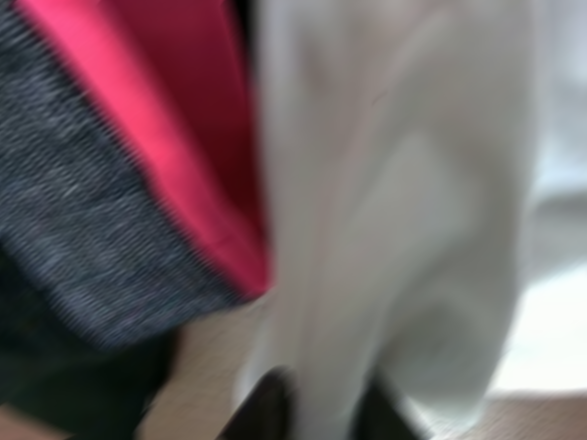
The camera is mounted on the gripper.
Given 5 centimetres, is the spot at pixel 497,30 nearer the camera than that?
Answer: no
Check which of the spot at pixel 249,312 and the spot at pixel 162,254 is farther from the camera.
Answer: the spot at pixel 249,312
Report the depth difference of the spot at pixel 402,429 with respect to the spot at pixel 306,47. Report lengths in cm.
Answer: -5.6 centimetres
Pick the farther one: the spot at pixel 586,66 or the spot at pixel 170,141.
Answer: the spot at pixel 586,66
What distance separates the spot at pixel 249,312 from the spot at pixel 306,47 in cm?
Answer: 8.9 centimetres
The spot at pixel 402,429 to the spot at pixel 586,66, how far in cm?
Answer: 11.2 centimetres
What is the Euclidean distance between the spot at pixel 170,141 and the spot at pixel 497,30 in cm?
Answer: 9.3 centimetres
